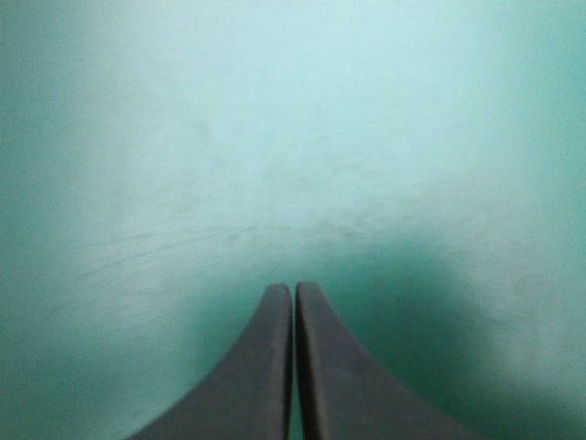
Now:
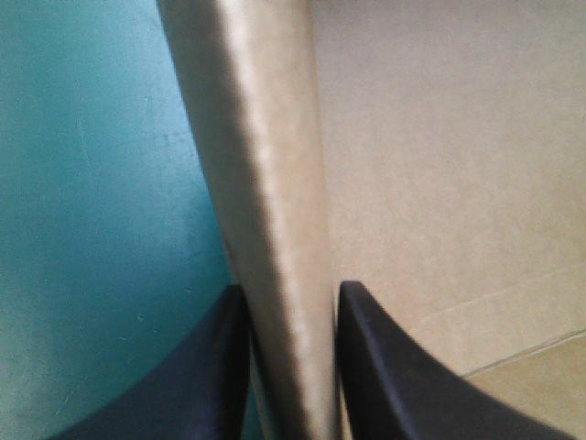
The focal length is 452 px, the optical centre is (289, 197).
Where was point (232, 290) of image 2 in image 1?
on the gripper
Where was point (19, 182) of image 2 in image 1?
[45, 267]
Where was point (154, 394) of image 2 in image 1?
on the gripper
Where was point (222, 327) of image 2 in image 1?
on the gripper
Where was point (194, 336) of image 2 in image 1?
on the gripper
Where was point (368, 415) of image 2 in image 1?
on the gripper
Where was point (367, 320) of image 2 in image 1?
on the gripper
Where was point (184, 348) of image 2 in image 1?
on the gripper
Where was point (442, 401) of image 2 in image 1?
on the gripper
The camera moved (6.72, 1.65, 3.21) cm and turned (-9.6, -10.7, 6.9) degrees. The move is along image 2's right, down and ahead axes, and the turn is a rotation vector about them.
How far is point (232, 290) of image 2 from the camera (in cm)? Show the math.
In image 1: it moves with the camera, so can't triangulate
Estimated depth ~ 11.1 cm
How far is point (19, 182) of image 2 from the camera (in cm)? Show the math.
In image 1: (45, 267)
Lens distortion: small
Corrected for the turn = (45, 267) rotated by (9.6, 10.7, -6.9) degrees = (153, 210)
Parallax in x = 153 - 19 = 134 px
Pixels from centre = 153 - 289 = -136 px
Depth = (focal length * move right - pixels from centre * move ahead) / parallax = (452 * 6.72 - (-136) * 3.21) / 134 = (3037.44 - (-436.56)) / 134 = 3474 / 134 = 25.9 cm
